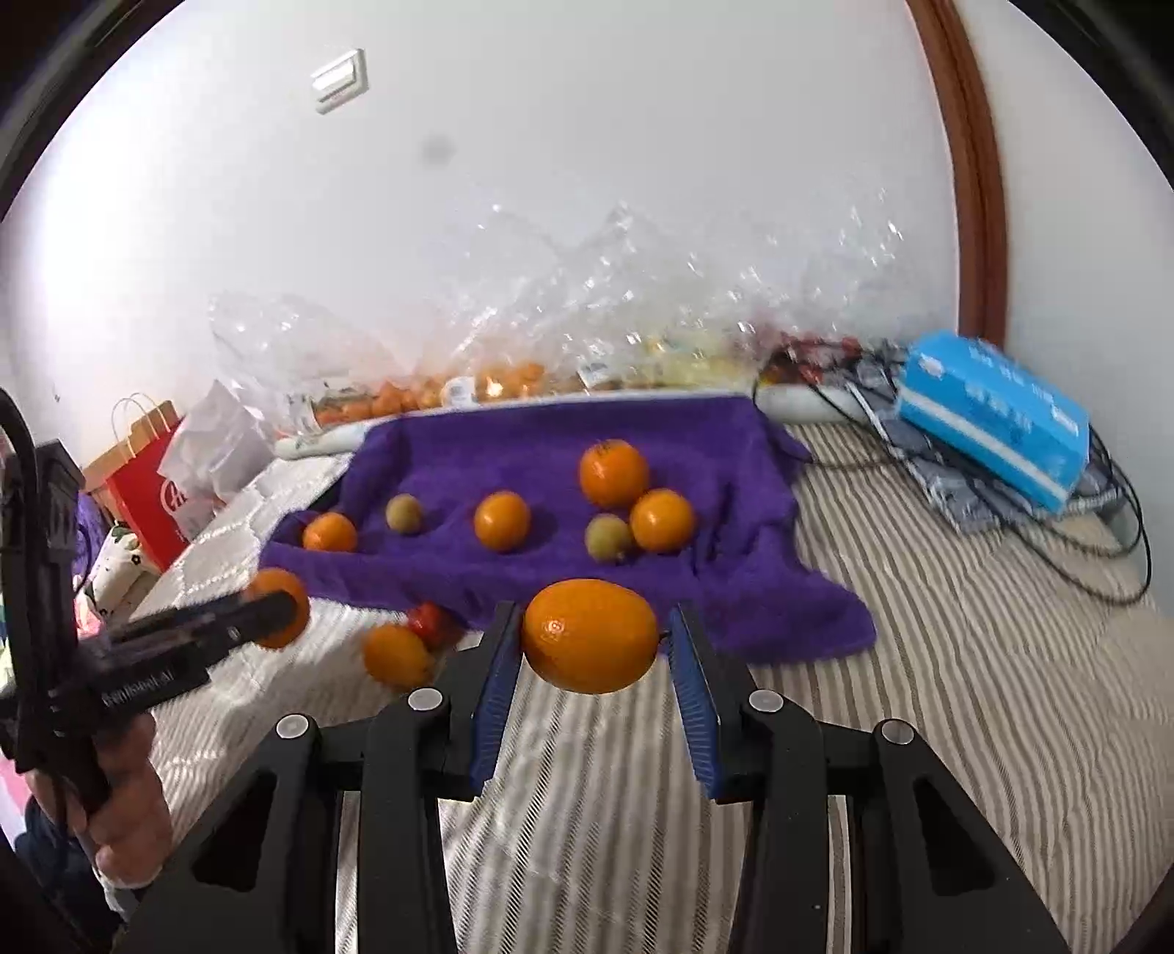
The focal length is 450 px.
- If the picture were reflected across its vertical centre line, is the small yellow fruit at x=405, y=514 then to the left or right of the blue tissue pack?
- right
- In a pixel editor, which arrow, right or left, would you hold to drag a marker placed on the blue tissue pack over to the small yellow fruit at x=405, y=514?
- left
